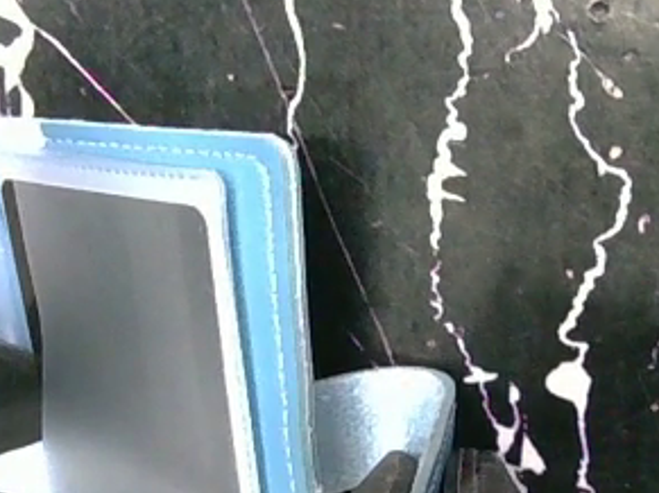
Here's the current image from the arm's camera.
Relative to the camera, the point at [214, 148] sits at a depth of 14 centimetres.
Seen from the camera, the point at [447, 329] lies at a depth of 14 centimetres.
The point at [125, 297] is at a depth of 16 centimetres.
The point at [411, 213] is at a depth of 14 centimetres.
distance from the point at [447, 329] to the point at [234, 439] is roughly 4 centimetres
The estimated depth of the point at [234, 439] from the camera is 15 centimetres.
The distance from the camera to the point at [322, 173] comes out to 15 centimetres.
